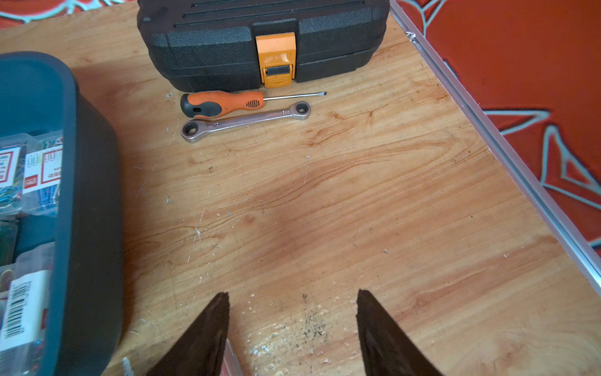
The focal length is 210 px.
- How far forward of the tool tip is the wrench at (197, 129), along the tool axis? A rough figure will do.
- 6 inches
- How far forward of the tool tip is the screwdriver at (207, 105), along the tool axis? A rough figure will do.
- 6 inches
- How far forward of the tool tip is the black case at (197, 35), along the tool axis? A rough figure will do.
- 6 inches
- How far forward of the tool tip is the orange latch at (276, 46), along the tool axis? A rough figure will do.
- 7 inches
- The screwdriver at (207, 105) sideways from the fingers: how far? A rough figure will do.
- Left: 4 inches
